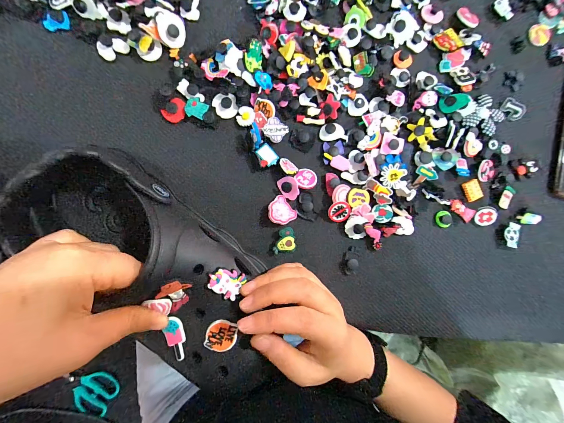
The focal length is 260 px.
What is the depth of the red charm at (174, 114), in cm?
26.9
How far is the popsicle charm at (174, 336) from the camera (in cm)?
19.3
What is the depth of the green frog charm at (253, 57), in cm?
26.6
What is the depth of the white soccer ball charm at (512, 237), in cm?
29.3
